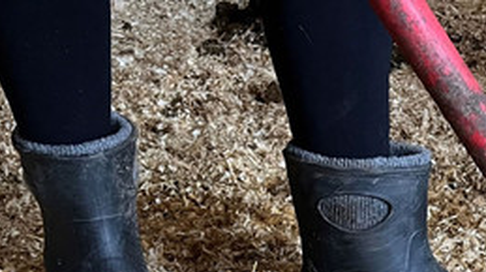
[request] camera to point [333, 160] longer than camera to point [166, 188]?
[reply] no
[request] Now find how far point [62, 136] is from the boot cuff located at [366, 164]. Measure in m. Tell me briefly.
[reply] Roughly 0.28 m in a straight line.
[request] Along the viewing direction, how far away is the boot cuff located at [366, 164]? Measure in m. Tell me briefly.
[reply] The camera is 1.34 m from the boot cuff located at [366, 164].
